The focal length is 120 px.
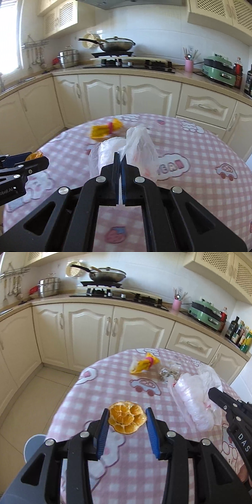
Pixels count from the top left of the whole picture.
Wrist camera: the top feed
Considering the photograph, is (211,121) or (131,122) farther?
(211,121)

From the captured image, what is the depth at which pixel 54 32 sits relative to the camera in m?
0.975

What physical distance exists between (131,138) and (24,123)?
1.209m

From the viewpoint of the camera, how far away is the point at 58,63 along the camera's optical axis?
1.326 m

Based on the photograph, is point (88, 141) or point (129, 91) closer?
point (88, 141)

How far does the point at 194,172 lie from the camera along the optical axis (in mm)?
196

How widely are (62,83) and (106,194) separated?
3.980ft

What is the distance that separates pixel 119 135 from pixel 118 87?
60.4 cm

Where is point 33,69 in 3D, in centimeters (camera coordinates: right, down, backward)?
(-127.1, -80.0, -115.7)

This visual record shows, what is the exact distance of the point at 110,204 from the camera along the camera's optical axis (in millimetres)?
65

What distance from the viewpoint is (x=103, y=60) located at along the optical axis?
102.3 centimetres

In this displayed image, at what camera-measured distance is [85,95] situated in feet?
3.198

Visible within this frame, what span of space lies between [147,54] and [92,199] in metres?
1.307

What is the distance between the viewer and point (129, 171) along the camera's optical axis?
87mm

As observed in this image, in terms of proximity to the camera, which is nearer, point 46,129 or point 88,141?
point 88,141

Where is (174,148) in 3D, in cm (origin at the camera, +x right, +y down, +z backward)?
(10.9, 5.1, -25.2)

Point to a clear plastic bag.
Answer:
(134, 147)

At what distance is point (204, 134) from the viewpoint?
0.949 feet
